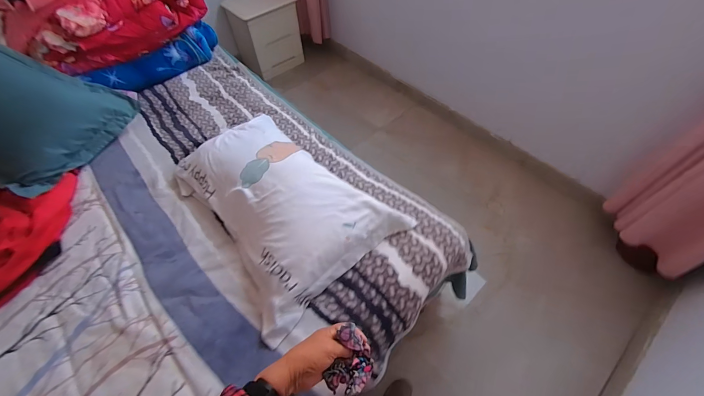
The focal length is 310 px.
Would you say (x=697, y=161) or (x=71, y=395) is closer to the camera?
(x=71, y=395)

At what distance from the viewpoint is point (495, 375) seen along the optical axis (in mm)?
1236

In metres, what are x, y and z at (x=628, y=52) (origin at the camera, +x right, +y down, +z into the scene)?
(1.157, -0.610, 1.279)

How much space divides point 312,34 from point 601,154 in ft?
6.63

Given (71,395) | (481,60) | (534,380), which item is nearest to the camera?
(71,395)

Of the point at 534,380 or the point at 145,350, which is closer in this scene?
the point at 145,350

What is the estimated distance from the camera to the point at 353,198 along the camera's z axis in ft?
2.77

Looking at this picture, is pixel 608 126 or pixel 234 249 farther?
pixel 608 126

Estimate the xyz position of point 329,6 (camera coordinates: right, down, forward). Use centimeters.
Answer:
(-16.0, -137.6, 219.8)

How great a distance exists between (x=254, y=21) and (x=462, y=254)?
75.23 inches

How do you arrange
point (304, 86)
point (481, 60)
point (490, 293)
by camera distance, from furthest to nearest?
point (304, 86), point (481, 60), point (490, 293)

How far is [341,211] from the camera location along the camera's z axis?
81.6 cm

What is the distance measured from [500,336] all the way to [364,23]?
2.08m

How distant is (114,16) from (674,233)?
2366 millimetres

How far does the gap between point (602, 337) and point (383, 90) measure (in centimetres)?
194.7

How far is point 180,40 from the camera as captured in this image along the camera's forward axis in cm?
138.9

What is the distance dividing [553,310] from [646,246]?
47.8 centimetres

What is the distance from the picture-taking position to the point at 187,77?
1.40m

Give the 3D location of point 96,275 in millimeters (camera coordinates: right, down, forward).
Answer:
(-722, 220, 864)

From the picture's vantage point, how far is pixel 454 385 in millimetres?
1246

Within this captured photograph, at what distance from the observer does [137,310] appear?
792 millimetres

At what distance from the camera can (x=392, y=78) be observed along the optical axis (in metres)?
2.31

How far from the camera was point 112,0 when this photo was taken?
3.976 ft
